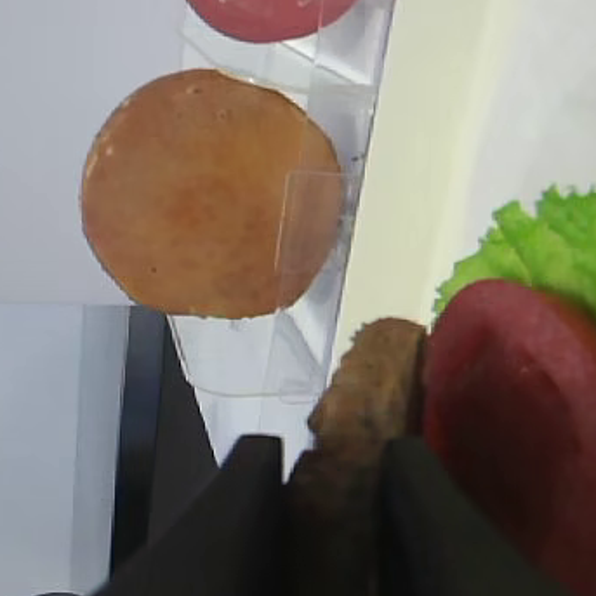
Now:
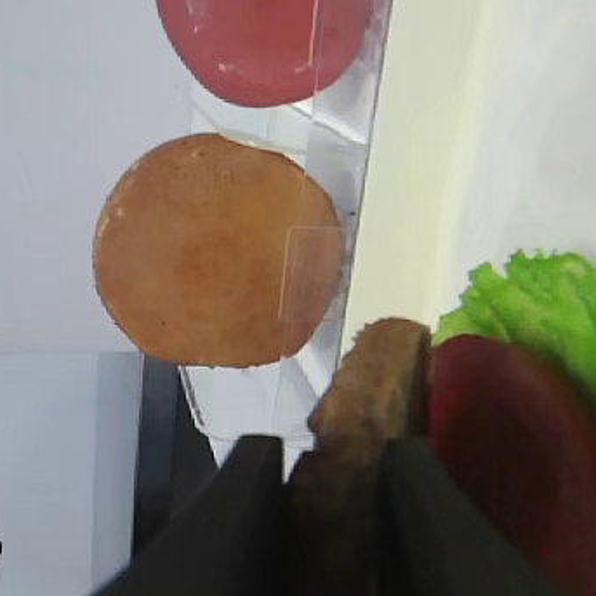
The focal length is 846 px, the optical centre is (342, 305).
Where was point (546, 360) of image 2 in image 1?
[578, 307]
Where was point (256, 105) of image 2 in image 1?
[255, 40]
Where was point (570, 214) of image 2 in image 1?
out of view
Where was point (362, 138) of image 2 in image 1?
[367, 79]
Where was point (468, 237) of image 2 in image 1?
[482, 182]
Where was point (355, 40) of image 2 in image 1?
out of view
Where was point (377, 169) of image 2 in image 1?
[387, 107]
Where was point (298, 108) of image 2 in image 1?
[298, 50]
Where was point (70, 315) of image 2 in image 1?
[54, 266]
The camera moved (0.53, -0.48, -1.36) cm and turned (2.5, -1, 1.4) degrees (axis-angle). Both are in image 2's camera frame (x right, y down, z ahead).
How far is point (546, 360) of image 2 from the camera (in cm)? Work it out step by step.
Match in image 1: (578, 307)
Lens distortion: small
Without the rotation = (578, 307) rotated by (-2.5, 1, -1.4) degrees = (595, 338)
Disparity in x = 595 - 546 = 49 px
Pixels from centre = 595 - 342 = 253 px
Depth = (focal length × move right - pixels from centre × move ahead) / disparity = (846 × 0.53 - 253 × (-1.36)) / 49 = (448.38 - (-344.08)) / 49 = 792.46 / 49 = 16.2 cm
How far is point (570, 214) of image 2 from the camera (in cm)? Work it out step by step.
Match in image 1: out of view, so can't triangulate
Depth ≈ 19.8 cm
